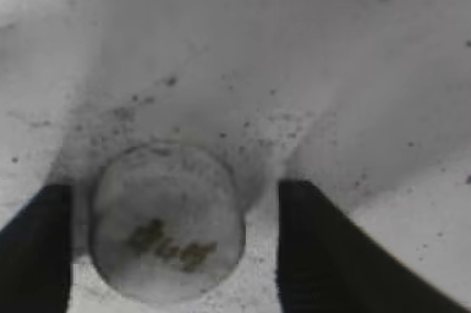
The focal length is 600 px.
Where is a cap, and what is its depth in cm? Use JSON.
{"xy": [165, 223], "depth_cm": 10.4}
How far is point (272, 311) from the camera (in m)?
0.132
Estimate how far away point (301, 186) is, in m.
0.114
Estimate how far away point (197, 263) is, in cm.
10.8
